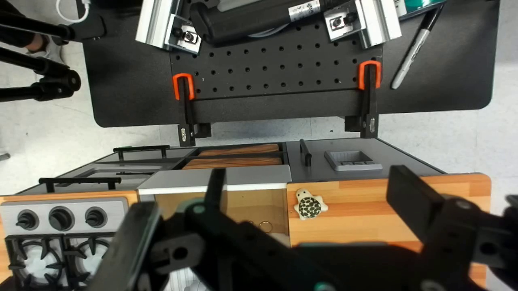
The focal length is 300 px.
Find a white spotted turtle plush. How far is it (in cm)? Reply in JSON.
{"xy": [312, 205], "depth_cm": 61.1}
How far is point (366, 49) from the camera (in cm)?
42.7
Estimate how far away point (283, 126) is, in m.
1.218
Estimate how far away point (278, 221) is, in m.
0.728
